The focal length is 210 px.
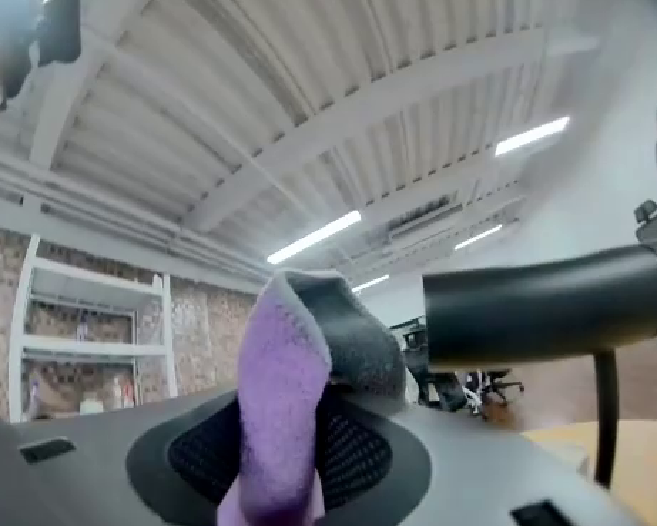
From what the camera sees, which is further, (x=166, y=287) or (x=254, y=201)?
(x=254, y=201)

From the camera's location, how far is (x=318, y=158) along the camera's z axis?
212.4 centimetres

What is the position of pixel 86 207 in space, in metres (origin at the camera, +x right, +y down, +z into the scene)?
(-1.878, -0.497, 1.014)

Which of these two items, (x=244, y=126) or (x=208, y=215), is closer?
(x=244, y=126)

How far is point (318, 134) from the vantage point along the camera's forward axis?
5.423ft

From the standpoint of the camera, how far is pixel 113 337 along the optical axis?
114.9cm

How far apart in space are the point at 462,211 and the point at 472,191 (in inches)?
17.00

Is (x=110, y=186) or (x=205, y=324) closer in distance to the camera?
(x=110, y=186)

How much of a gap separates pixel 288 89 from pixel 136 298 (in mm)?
2002

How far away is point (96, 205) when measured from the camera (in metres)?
1.09

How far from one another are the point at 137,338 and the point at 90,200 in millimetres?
1283

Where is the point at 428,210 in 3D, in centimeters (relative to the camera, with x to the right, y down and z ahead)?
(176.0, -91.8, 369.7)

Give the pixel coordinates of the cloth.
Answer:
(280,432)

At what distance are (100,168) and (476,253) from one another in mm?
6284

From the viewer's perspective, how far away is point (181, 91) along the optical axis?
1068 millimetres

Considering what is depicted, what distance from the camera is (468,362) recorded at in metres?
0.08

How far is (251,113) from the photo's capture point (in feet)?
4.77

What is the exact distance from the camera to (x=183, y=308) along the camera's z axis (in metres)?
1.98
